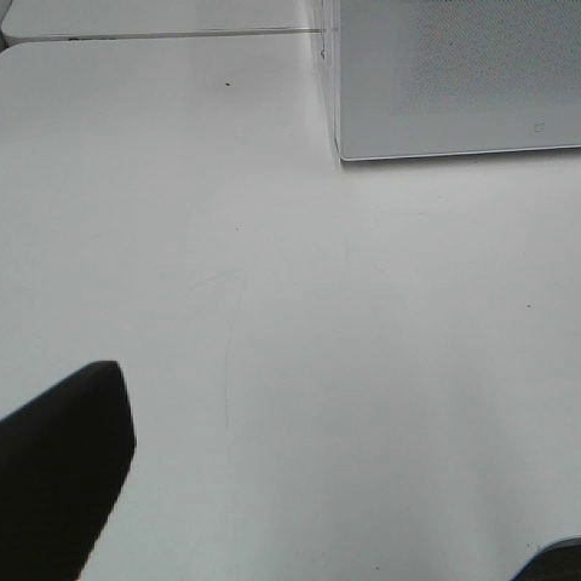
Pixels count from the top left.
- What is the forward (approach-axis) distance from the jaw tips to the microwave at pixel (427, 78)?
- approximately 15.6 inches
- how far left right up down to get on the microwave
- 2.1 inches right, 1.6 inches up
